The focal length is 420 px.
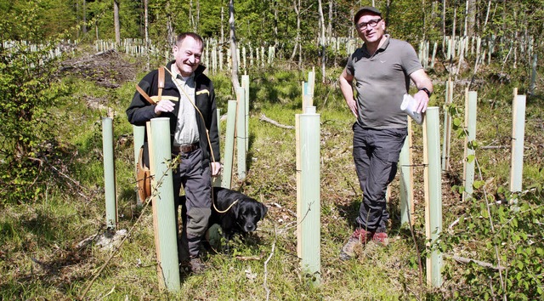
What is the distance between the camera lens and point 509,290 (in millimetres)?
2297

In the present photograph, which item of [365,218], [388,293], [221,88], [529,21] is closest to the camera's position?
[388,293]

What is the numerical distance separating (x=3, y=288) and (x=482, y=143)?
22.2ft

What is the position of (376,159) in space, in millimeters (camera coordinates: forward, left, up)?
(3564, -900, -76)

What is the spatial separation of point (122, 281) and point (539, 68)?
15363 mm

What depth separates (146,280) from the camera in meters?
3.22

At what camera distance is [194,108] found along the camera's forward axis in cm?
334

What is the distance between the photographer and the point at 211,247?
153 inches

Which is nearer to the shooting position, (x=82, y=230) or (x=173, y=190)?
(x=173, y=190)

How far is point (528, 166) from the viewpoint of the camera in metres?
5.70

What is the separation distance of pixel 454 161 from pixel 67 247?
5163mm

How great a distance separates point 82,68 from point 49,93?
23.6ft

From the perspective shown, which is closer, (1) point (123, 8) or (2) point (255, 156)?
(2) point (255, 156)

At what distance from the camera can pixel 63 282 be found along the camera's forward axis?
3.13 metres

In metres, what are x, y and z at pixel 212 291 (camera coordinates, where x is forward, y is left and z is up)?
(3.14, 0.45, -1.06)

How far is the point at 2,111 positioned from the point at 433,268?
432 cm

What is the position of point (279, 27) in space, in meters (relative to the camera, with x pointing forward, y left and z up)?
(20.84, -0.36, 6.16)

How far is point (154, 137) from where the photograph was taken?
2.77 meters

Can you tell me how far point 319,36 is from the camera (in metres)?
15.0

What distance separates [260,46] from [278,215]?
13975mm

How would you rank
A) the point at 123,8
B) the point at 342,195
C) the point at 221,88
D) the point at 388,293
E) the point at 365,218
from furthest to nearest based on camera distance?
1. the point at 123,8
2. the point at 221,88
3. the point at 342,195
4. the point at 365,218
5. the point at 388,293

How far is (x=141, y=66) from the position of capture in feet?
49.7

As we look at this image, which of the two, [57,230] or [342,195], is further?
[342,195]
